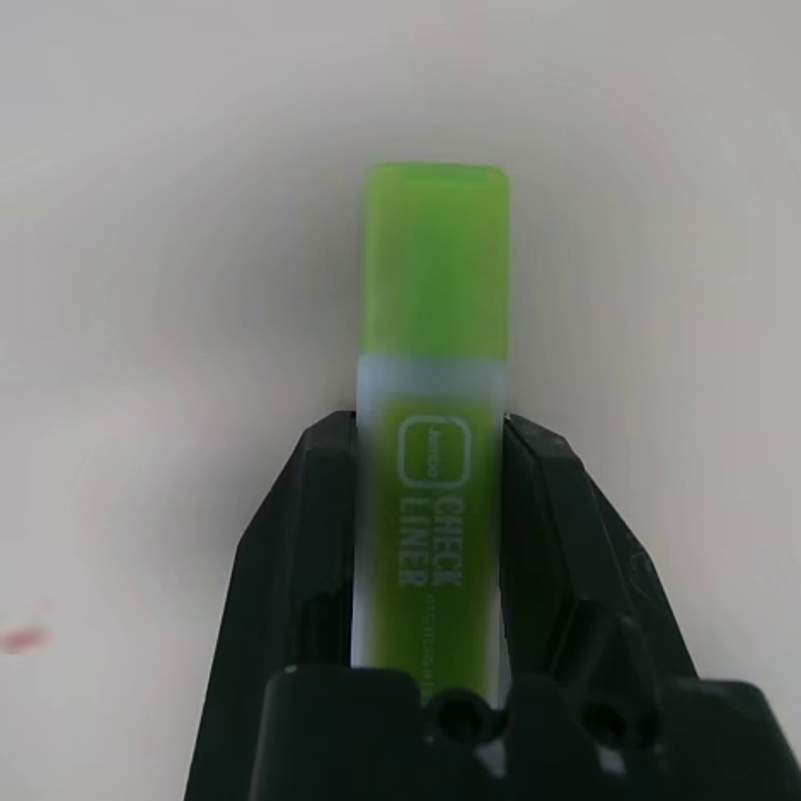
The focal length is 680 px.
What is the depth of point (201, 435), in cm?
12.0
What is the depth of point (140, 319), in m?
0.122
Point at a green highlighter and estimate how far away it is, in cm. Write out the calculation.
Position in the image: (432, 367)
Endpoints: (358, 430), (499, 434)
Apparent size = √((499 − 358)² + (434 − 430)²) = 141 px
Real size ≈ 2.2 cm
Depth = focal length × real size ÷ apparent size = 680 × 2.2 ÷ 141 = 10.6 cm
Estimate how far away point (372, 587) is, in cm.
10.7
